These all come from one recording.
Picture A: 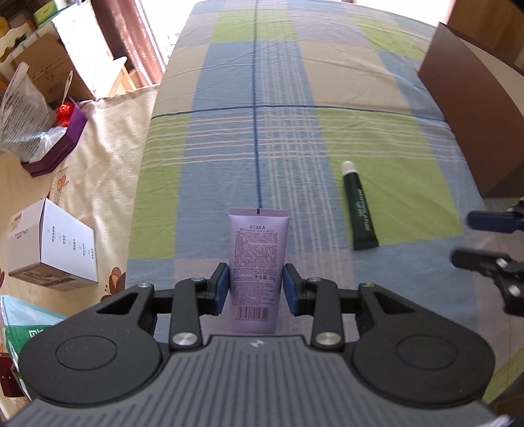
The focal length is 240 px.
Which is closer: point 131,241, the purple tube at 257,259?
The purple tube at 257,259
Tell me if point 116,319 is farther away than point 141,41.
No
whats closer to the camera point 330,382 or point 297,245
Point 330,382
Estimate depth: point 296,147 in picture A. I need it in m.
0.243m
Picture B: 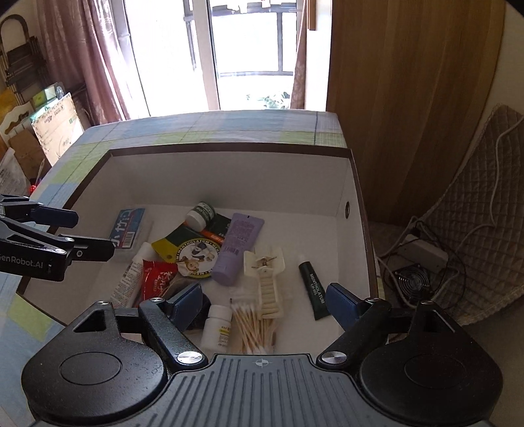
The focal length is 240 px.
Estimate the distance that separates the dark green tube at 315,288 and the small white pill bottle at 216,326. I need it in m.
0.117m
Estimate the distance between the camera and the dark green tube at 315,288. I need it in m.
0.268m
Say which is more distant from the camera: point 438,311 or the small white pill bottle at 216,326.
The small white pill bottle at 216,326
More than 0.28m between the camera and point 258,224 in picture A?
No
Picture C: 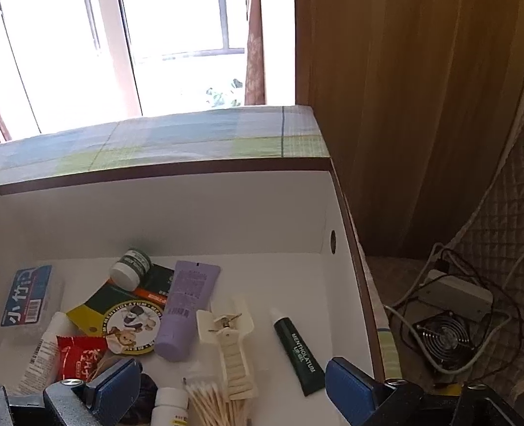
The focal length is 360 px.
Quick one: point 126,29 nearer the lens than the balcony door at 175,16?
Yes
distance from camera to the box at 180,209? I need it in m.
0.343m
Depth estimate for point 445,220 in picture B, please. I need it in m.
0.612m
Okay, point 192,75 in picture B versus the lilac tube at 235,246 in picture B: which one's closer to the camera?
The lilac tube at 235,246 in picture B
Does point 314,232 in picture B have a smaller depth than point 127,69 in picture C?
Yes
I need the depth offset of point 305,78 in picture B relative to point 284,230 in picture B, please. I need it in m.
0.882m
